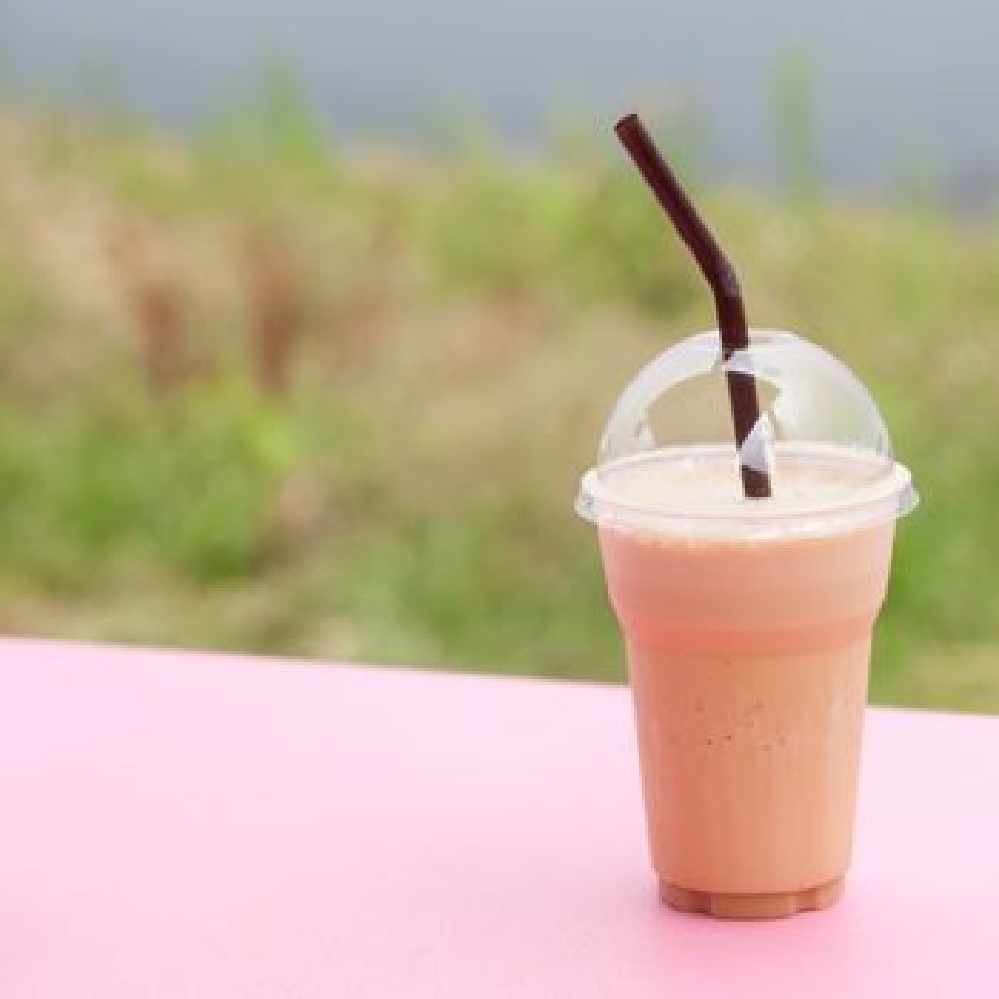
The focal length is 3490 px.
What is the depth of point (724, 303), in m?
1.01
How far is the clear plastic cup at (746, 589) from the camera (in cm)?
102.7
